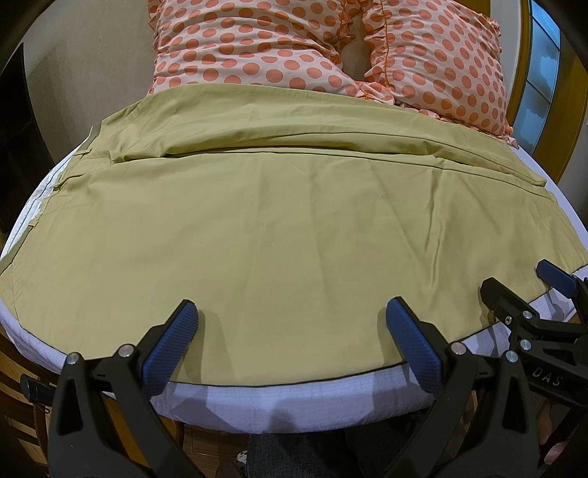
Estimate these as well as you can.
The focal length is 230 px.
(1) Tell me the distance from the viewpoint to point (326, 103).
A) 55 centimetres
B) 32 centimetres
Solution: B
(2) Judging by depth only, is the white sheet at (257, 401) nearer to the viewer than point (203, 151)?
A) Yes
B) No
Solution: A
(3) Distance, point (249, 289) to point (326, 103)?
A) 64 centimetres
B) 33 centimetres
Solution: B
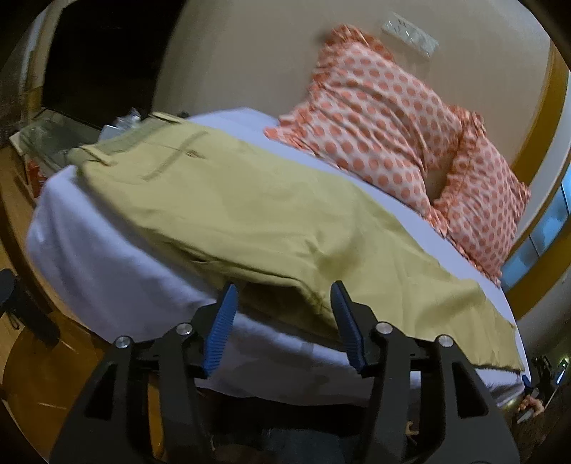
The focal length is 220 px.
(4) Tell me the distance from the viewpoint to the pillows at (389, 143).
A) 16 centimetres
B) 27 centimetres
C) 48 centimetres
D) 83 centimetres
Solution: C
(5) Judging by depth only, is point (312, 53) nearer to the viewer than the bed at (107, 257)?
A) Yes
B) No
Solution: B
(6) Distance, point (420, 99) to the pants at (228, 211)?
A) 62 centimetres
B) 40 centimetres
C) 17 centimetres
D) 26 centimetres
Solution: A
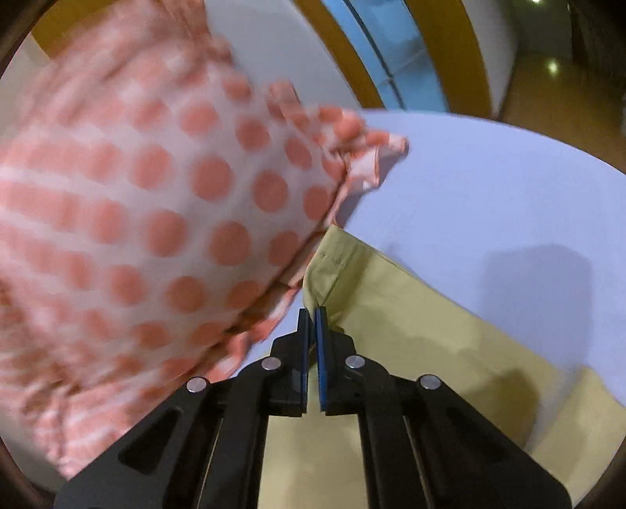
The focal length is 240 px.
(7) Tell me the distance from the viewpoint to the pale sheet at (489, 188).
A) 7 centimetres
B) 12 centimetres
Solution: B
(8) Judging by depth only, is point (255, 67) nearer to the viewer than point (275, 225)?
A) No
B) Yes
Solution: A
(9) Distance, point (255, 67) to the pale sheet at (489, 188)?
A) 63 centimetres
B) 34 centimetres
Solution: B
